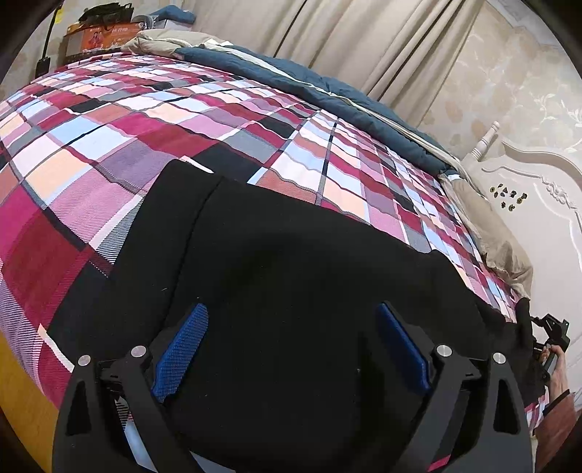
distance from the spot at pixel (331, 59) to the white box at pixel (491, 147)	Not in this picture
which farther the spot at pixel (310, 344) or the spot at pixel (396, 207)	The spot at pixel (396, 207)
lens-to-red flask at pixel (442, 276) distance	Not in the image
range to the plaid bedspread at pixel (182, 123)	9.0 in
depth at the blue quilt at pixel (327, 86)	29.0 in
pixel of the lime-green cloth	Not in the image
